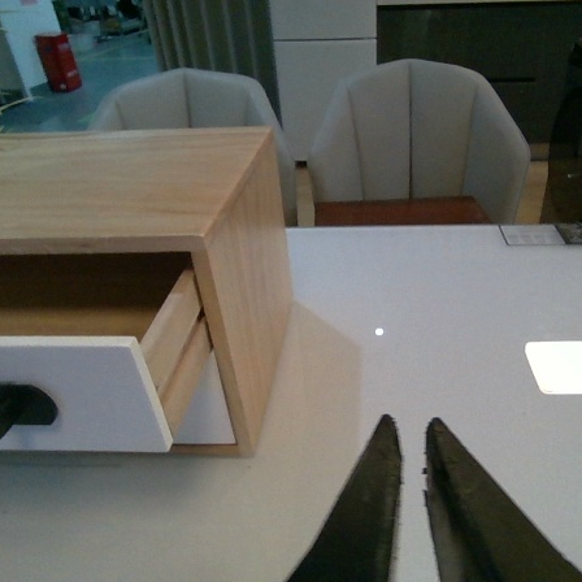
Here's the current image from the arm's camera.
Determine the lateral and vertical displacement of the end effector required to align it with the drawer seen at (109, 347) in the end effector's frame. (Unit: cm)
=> 13.4 cm left, 7.0 cm down.
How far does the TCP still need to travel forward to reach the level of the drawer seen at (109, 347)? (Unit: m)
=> Approx. 0.135 m.
